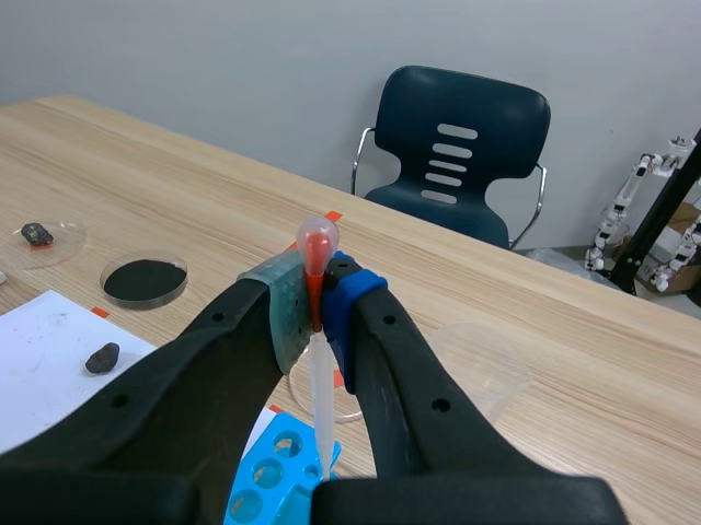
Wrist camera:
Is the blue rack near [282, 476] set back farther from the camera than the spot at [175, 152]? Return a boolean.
False
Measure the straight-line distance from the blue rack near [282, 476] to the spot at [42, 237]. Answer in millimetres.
Roughly 430 millimetres
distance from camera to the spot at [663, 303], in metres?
Roughly 1.771 metres
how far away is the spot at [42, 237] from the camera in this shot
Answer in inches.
Roughly 19.5 inches
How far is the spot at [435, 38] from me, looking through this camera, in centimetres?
Roughly 116.5 centimetres
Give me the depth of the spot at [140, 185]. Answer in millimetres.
Roughly 633 millimetres
